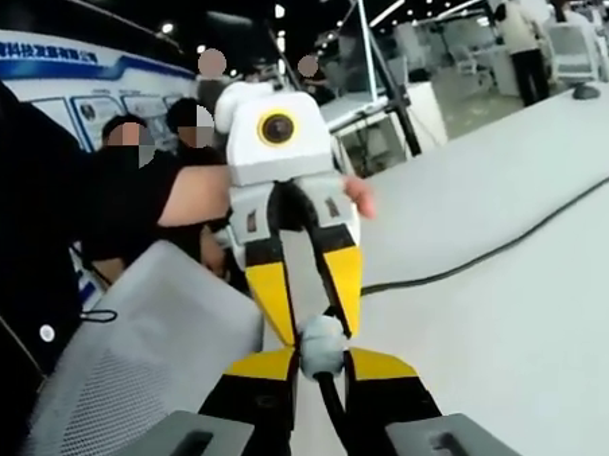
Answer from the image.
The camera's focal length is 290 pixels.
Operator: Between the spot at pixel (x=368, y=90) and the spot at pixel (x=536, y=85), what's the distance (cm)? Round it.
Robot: Roughly 311 cm in a straight line.
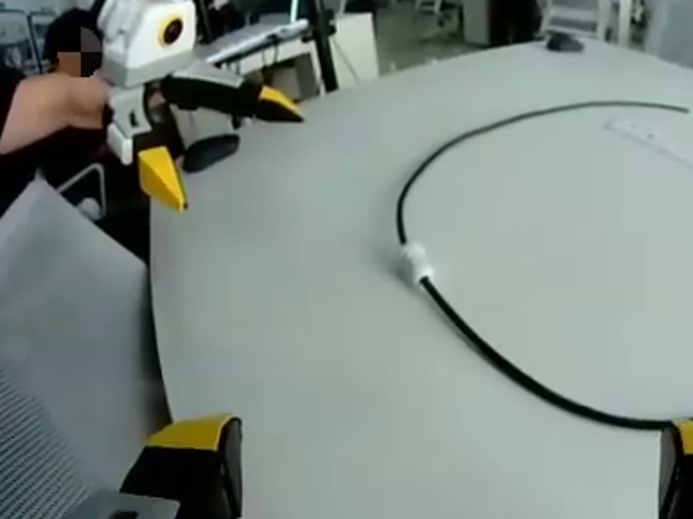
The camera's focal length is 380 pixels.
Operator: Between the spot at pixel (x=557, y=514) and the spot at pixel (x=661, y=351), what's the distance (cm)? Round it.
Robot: Roughly 13 cm in a straight line.
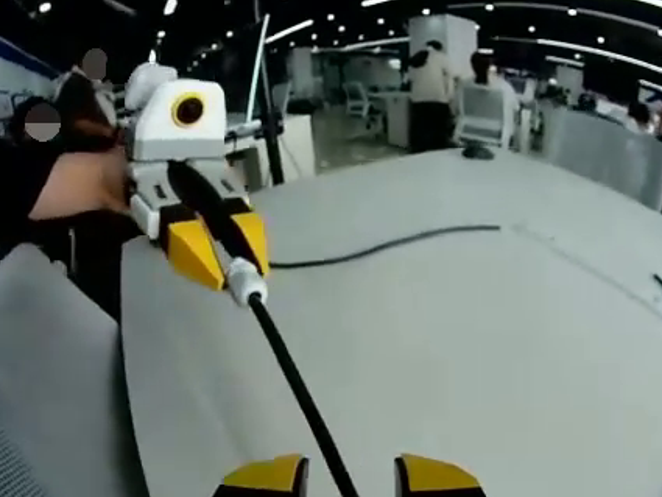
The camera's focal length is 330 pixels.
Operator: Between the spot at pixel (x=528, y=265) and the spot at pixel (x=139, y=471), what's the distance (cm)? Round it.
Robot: Roughly 50 cm in a straight line.
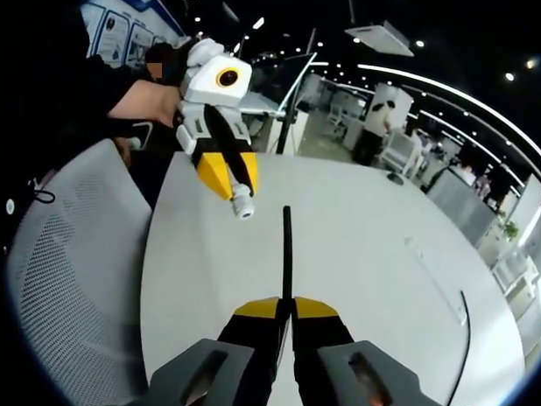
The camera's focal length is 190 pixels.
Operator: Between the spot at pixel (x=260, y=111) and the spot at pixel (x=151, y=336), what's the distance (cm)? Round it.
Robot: Roughly 61 cm in a straight line.
